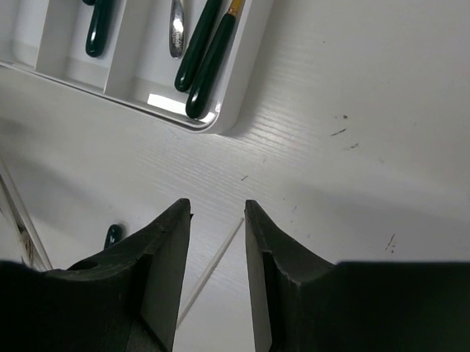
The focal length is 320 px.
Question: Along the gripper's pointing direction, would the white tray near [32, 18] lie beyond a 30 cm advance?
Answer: Nope

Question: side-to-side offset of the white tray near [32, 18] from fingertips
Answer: 19.5 cm left

